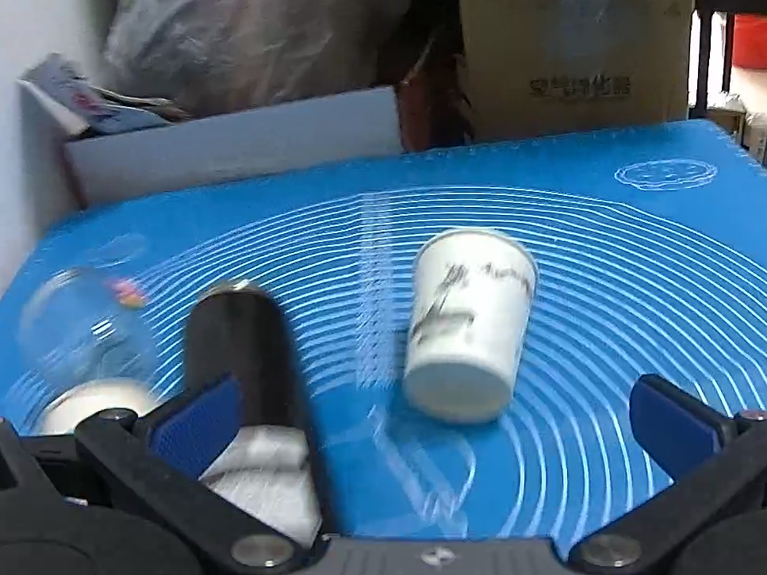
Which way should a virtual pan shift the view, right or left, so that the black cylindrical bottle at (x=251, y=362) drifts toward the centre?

Left.

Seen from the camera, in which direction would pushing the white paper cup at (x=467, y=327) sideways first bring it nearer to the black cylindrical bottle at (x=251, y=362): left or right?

Left.

